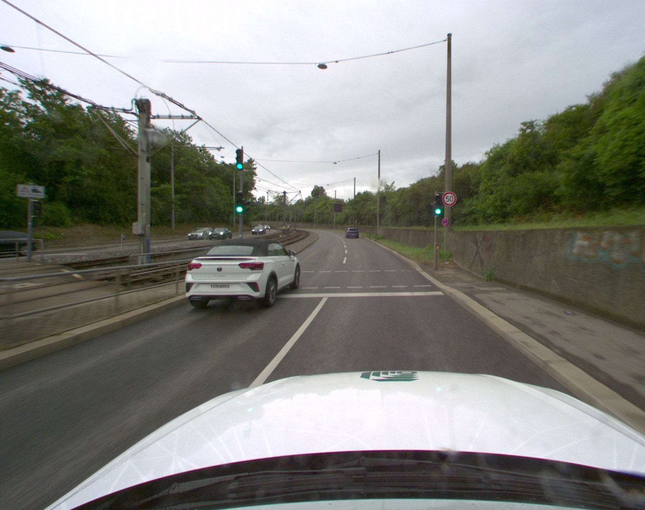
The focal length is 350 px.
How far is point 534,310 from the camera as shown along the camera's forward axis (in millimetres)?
5958

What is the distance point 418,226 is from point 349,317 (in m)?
20.3

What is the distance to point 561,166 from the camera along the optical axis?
8.28m

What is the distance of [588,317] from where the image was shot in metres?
5.12

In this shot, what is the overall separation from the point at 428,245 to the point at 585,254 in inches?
557

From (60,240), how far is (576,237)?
1351 inches

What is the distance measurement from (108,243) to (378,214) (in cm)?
2923

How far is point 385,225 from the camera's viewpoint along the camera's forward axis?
4496 centimetres

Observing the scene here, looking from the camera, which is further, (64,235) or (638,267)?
(64,235)

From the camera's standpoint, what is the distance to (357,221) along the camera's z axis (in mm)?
79042

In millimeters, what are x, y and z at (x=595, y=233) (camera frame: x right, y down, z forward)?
(4998, -383, 5496)

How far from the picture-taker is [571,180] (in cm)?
844

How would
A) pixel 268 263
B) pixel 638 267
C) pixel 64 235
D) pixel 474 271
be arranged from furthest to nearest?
pixel 64 235, pixel 474 271, pixel 268 263, pixel 638 267

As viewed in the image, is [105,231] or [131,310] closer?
[131,310]

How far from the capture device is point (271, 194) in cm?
4983

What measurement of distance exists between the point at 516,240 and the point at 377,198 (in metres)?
38.8

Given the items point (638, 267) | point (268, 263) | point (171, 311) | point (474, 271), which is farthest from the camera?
point (474, 271)

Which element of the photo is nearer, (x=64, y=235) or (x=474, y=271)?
(x=474, y=271)

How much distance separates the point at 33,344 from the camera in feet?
18.1

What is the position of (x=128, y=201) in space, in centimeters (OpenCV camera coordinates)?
(-2007, -582, 4127)

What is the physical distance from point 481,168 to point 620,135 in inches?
402

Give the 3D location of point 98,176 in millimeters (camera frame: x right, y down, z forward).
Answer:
(-19025, -6887, 34063)

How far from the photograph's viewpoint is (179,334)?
6532mm
